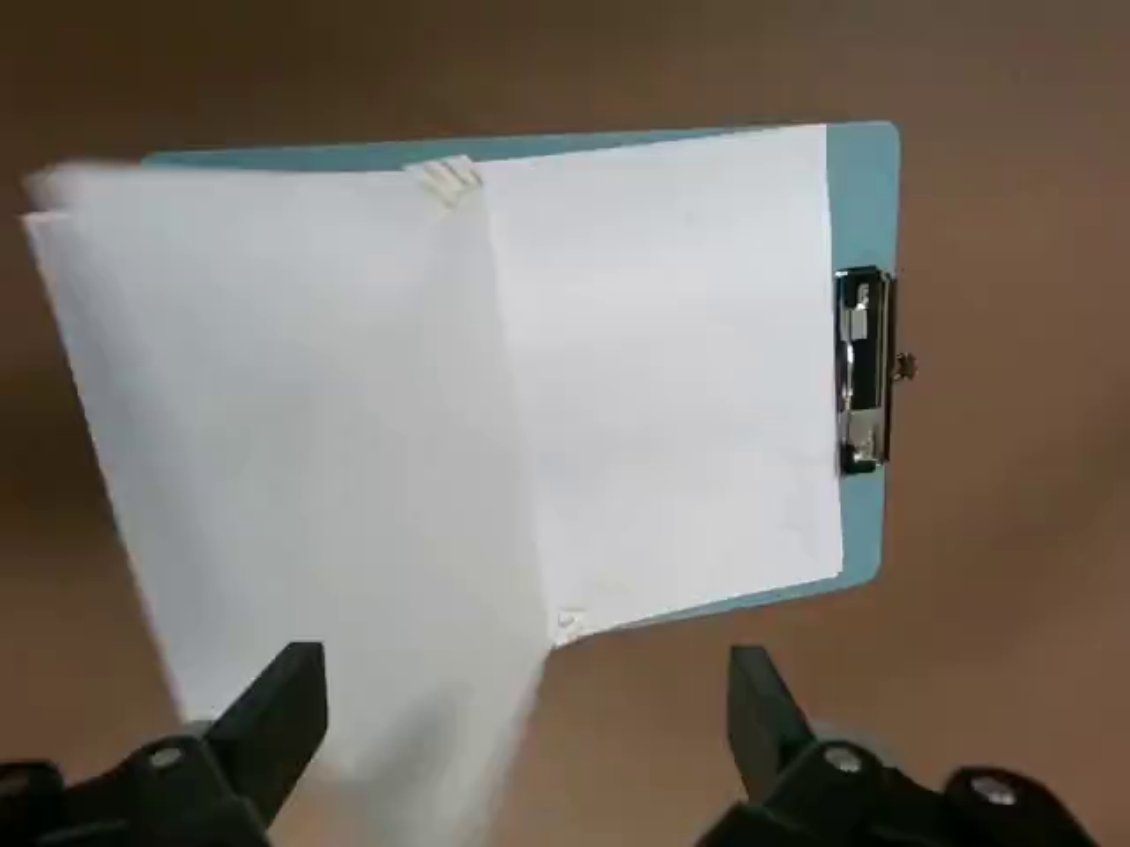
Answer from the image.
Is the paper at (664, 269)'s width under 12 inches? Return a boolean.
true

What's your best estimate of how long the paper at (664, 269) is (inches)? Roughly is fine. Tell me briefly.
About 8 inches.

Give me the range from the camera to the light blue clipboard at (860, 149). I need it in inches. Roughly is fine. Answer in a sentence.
The depth is 12 inches.

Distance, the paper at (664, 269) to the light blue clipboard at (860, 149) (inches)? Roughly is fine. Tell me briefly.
Roughly 4 inches in a straight line.

